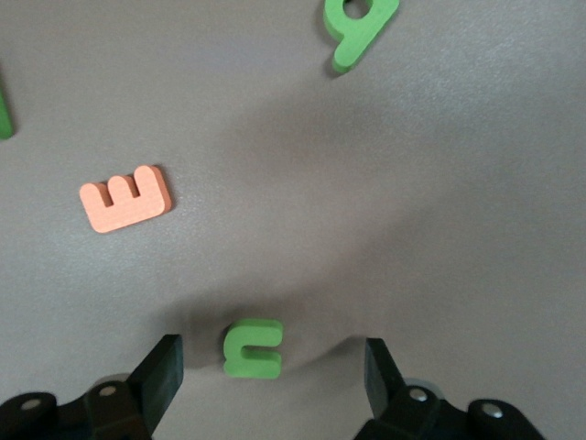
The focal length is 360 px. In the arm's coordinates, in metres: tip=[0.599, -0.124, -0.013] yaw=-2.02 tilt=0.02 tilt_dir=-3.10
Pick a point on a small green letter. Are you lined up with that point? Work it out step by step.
Small green letter: at (234, 347)
Where the gripper would land: (273, 358)
Gap right in the picture ≈ -0.015 m
Gap up in the picture ≈ 0.011 m
Picture right, in the arm's axes = (cos(yaw), sin(yaw)) = (cos(-2.02), sin(-2.02)) = (-0.434, -0.901)
Picture up, in the arm's axes = (-sin(yaw), cos(yaw)) = (0.901, -0.434)
Move = gap right × picture right + gap up × picture up = -0.015 × (-0.434, -0.901) + 0.011 × (0.901, -0.434) = (0.016, 0.009) m
Target = tip + move = (0.599, -0.124) + (0.016, 0.009) = (0.615, -0.115) m
Length of the move = √(0.016² + 0.009²) = 0.018 m
Lined up (within 0.02 m)? 0.018 < 0.02, so yes
